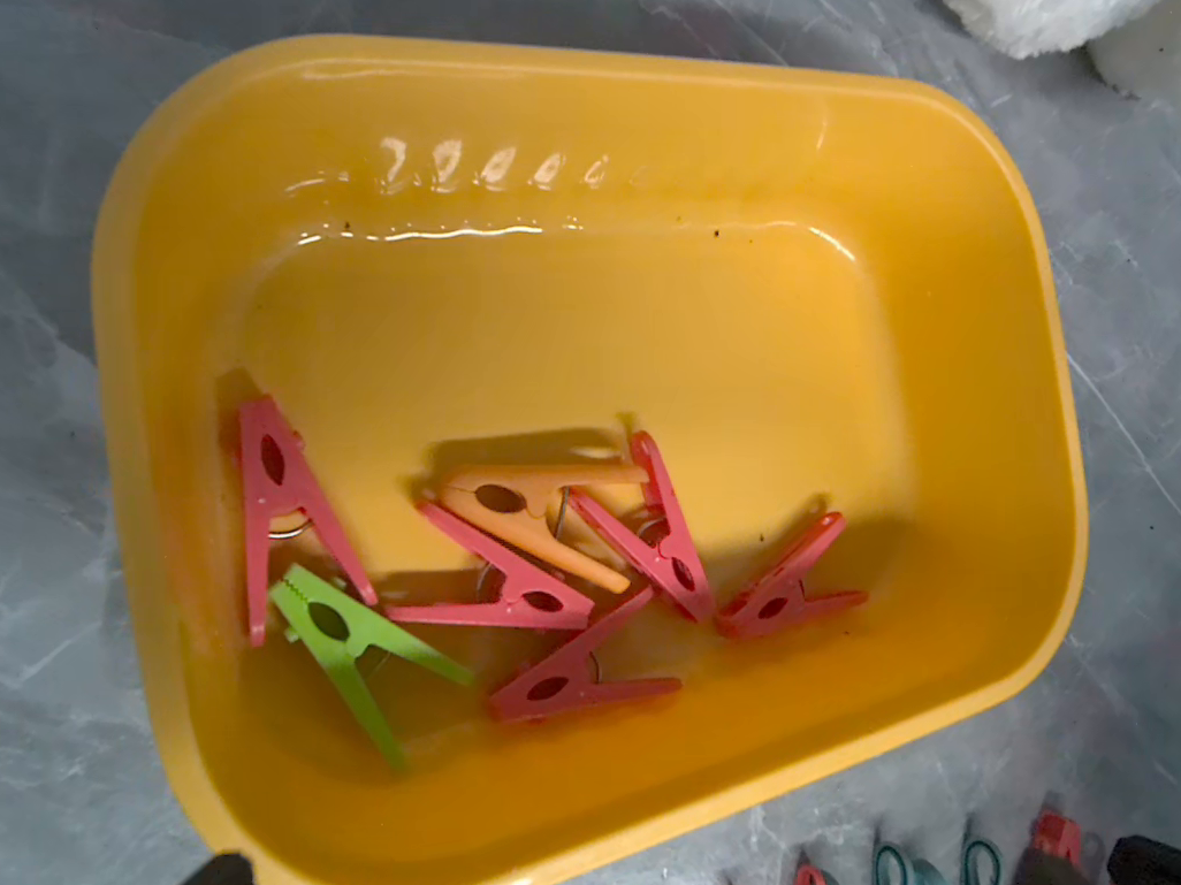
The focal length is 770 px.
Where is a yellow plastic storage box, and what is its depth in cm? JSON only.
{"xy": [958, 475], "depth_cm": 26.3}
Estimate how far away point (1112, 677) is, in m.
0.332
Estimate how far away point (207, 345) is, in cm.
19.1
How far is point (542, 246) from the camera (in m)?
0.236
